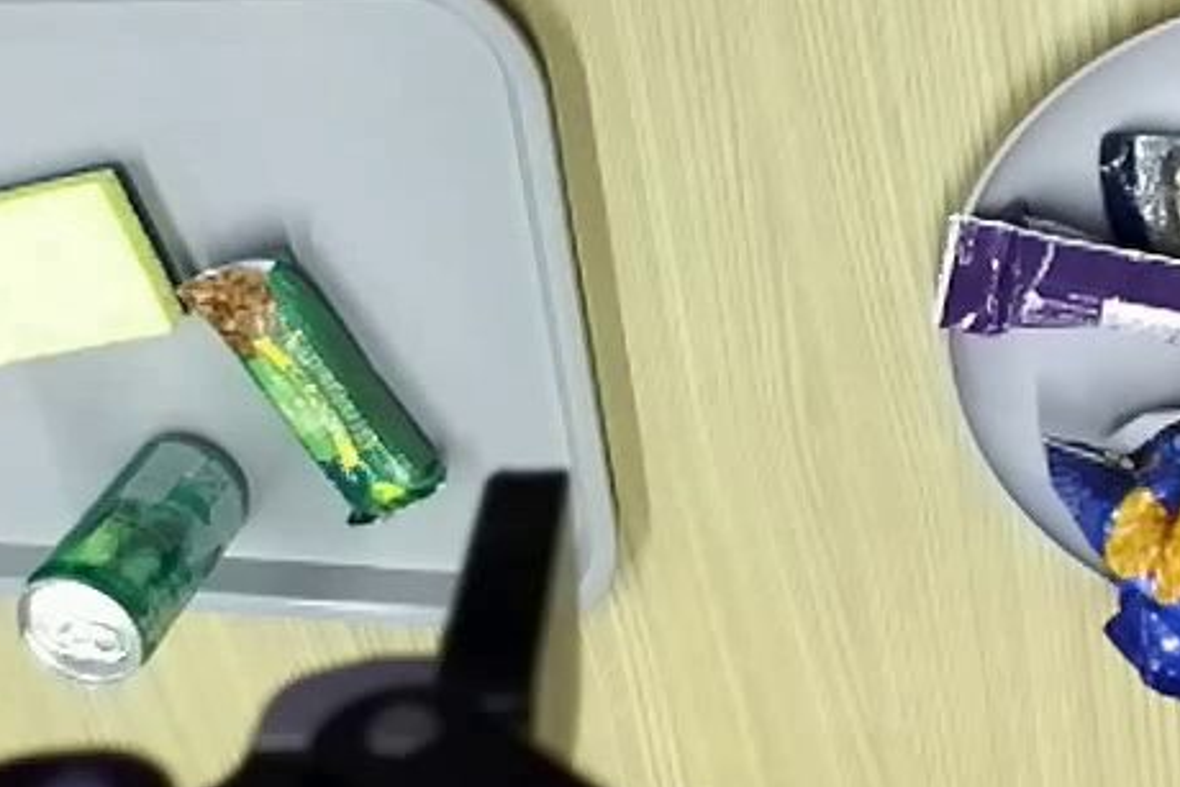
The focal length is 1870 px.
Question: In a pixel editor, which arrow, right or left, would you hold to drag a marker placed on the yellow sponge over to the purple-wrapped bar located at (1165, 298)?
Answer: right

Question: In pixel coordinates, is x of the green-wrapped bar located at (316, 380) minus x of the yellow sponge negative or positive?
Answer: positive

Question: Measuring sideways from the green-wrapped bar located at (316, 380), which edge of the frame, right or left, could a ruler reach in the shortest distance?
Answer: left

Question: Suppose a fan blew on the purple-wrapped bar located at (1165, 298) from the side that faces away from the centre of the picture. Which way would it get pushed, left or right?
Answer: left

